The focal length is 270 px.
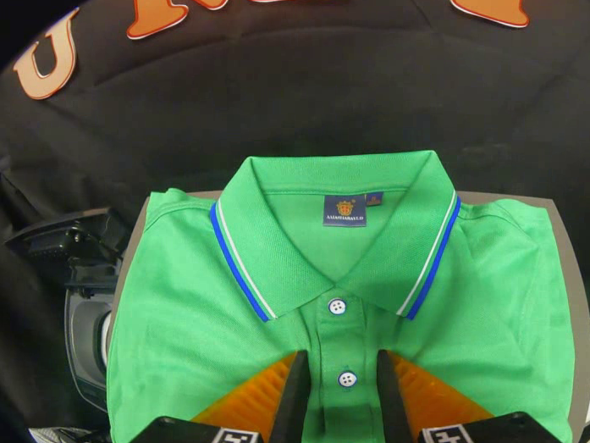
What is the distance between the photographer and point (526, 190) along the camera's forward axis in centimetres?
65.1

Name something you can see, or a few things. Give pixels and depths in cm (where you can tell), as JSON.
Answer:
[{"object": "grey board", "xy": [576, 294]}, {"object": "dark machine", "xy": [85, 311]}, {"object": "folded green polo shirt", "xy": [174, 345], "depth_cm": 14.7}]

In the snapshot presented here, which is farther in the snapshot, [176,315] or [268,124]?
[268,124]

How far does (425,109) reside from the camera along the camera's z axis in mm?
491

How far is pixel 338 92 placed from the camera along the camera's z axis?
0.48 meters

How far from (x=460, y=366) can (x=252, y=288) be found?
0.13m

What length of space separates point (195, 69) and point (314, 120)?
0.947 ft

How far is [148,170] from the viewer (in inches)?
26.72

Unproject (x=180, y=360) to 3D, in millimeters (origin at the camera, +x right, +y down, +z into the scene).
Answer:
(-78, 97, 141)

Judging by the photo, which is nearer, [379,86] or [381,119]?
[379,86]

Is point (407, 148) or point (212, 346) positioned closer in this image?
point (212, 346)

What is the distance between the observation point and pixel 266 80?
46.3 centimetres

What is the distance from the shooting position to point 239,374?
0.13 m

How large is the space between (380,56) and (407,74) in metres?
0.07

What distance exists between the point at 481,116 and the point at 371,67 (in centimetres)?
28.8

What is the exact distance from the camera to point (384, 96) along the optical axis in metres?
0.48

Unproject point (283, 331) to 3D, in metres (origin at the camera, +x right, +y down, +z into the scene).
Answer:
(-0.008, 0.072, 0.146)

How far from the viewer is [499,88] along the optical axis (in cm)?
38.7
